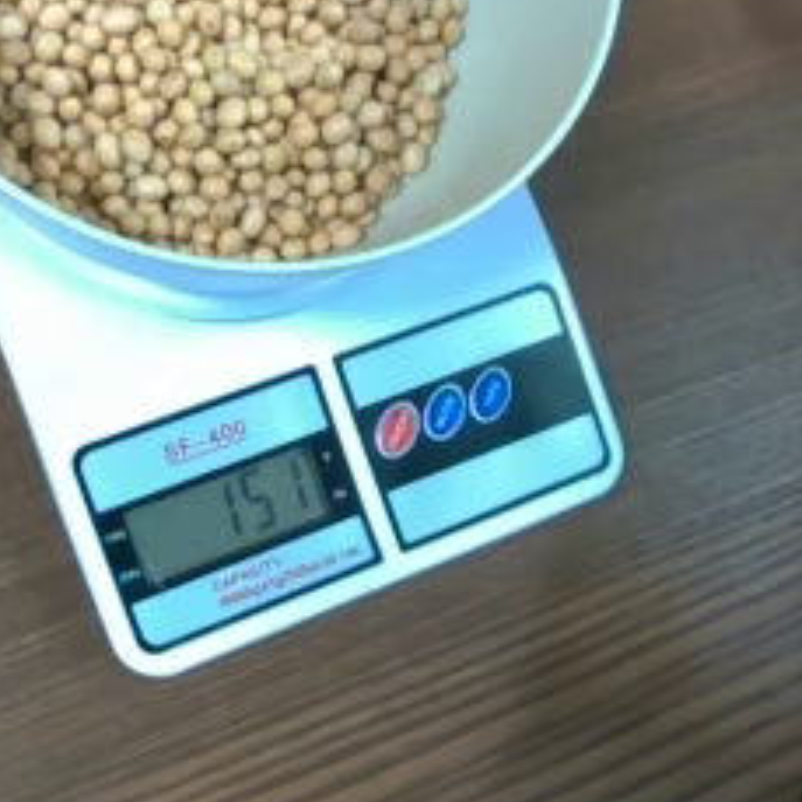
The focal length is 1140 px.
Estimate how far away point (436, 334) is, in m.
0.310
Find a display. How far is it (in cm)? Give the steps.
Location: (250, 506)
Edges: (139, 550), (321, 478)
Apparent span = sqrt((321 - 139)^2 + (550 - 478)^2) = 196 px
True span ≈ 5.1 cm
Distance = focal length * true span / apparent span = 1140 * 5.1 / 196 = 29.7 cm
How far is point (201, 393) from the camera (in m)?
0.294
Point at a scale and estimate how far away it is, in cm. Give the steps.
Location: (313, 450)
Edges: (28, 417), (544, 229)
Apparent span = sqrt((544 - 28)^2 + (417 - 229)^2) = 549 px
True span ≈ 15.0 cm
Distance = focal length * true span / apparent span = 1140 * 15.0 / 549 = 31.1 cm
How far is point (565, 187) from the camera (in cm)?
35.0
